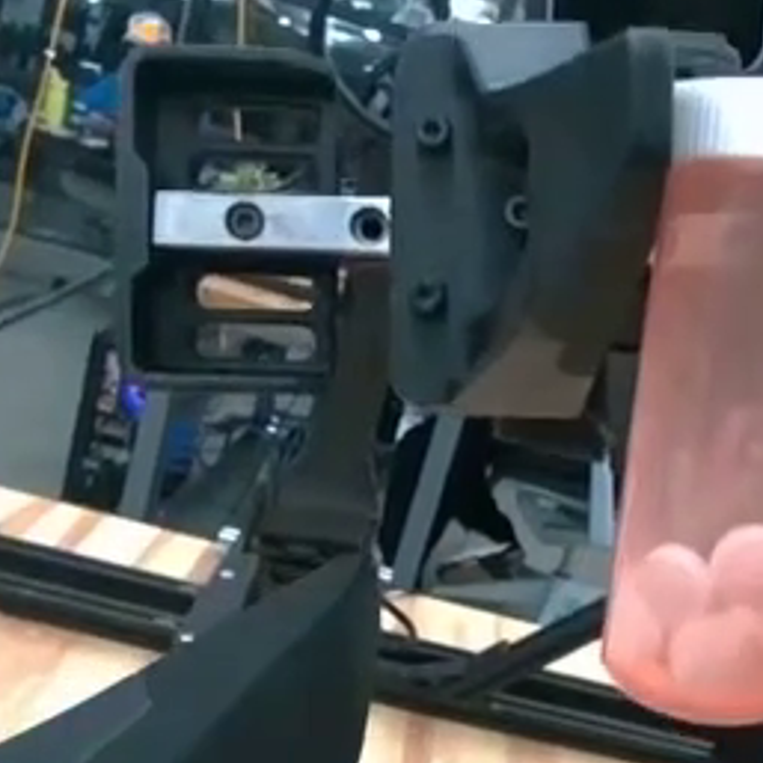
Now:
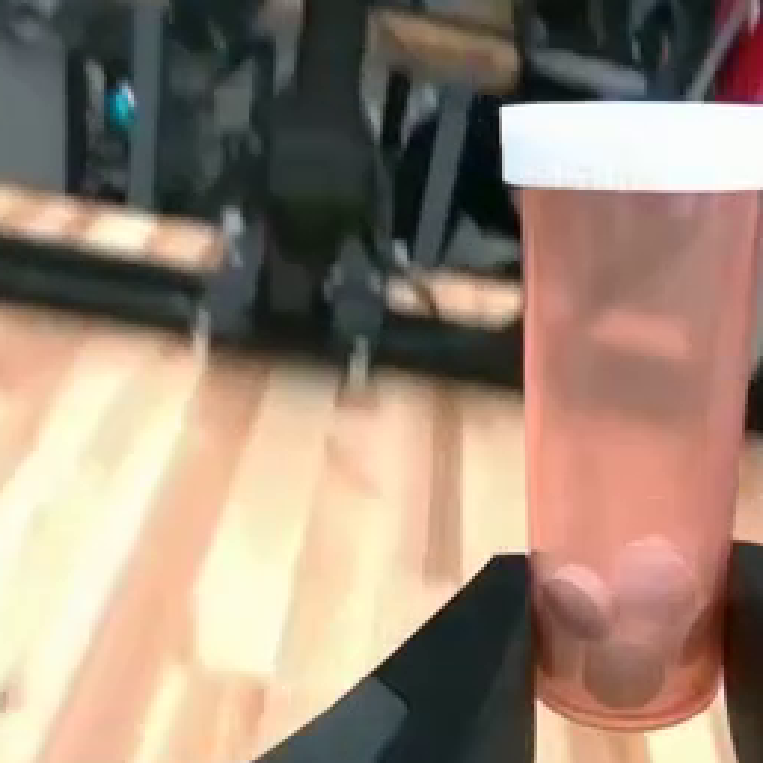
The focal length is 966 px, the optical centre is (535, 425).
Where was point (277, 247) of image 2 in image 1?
[268, 574]
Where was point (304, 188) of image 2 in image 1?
[300, 521]
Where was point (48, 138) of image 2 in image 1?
[61, 426]
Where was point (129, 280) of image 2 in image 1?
[119, 594]
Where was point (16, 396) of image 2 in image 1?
out of view
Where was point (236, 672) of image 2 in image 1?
out of view
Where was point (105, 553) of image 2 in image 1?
out of view
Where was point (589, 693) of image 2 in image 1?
moved
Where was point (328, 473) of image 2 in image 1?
out of view
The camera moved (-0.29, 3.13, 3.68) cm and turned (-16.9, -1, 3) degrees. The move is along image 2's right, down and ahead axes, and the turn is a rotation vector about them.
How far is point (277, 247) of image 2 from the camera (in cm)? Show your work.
Same point in image 1: (268, 574)
Lens distortion: small
With the camera's turn undone = (268, 574) rotated by (16.9, 1, -3) degrees = (288, 300)
Parallax in y = 300 - 247 = 53 px
Pixels from centre = 300 - 425 = -125 px
Depth = (focal length × move down - pixels from centre × move ahead) / parallax = (966 × 3.13 - (-125) × 3.68) / 53 = (3023.58 - (-460)) / 53 = 3483.58 / 53 = 65.7 cm
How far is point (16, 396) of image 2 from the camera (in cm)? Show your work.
Same point in image 1: out of view, so can't triangulate
Depth ≈ 56.3 cm
